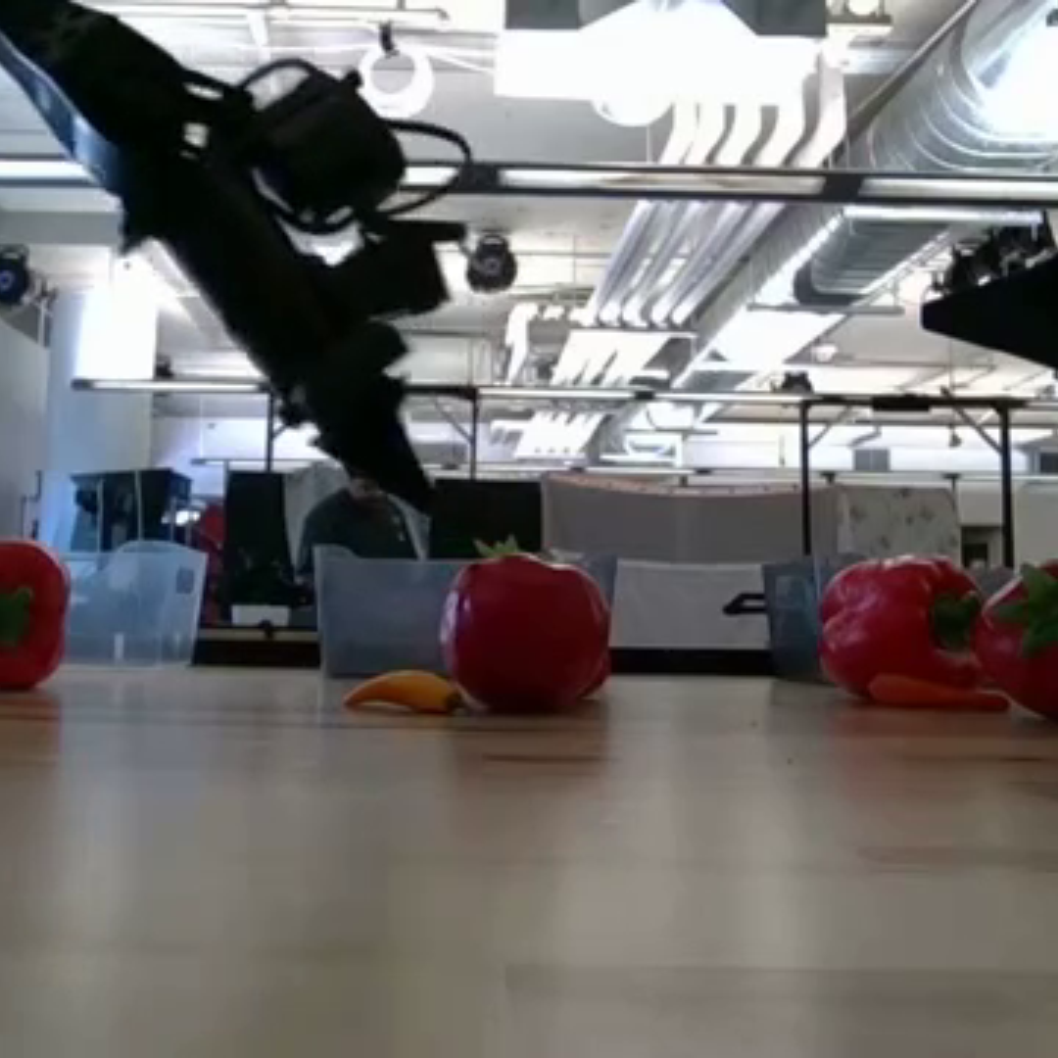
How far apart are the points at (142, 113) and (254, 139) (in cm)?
6.1
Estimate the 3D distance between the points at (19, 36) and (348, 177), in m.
0.168
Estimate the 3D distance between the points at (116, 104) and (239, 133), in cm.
6.6
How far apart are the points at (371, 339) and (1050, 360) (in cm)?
32.6
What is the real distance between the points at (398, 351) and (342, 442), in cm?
8.6
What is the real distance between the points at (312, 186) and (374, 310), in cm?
7.1
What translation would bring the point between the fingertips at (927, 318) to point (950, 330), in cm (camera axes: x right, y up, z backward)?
0.5, -0.8, 1.2
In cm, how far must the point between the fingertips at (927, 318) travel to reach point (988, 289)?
3.1
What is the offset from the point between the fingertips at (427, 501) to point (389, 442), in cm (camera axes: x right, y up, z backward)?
-2.0, 3.1, 2.1
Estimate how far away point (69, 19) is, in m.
0.459
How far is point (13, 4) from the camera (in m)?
0.459
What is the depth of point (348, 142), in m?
0.501
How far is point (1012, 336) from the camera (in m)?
0.450
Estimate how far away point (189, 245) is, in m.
0.480
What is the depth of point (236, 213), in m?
0.478
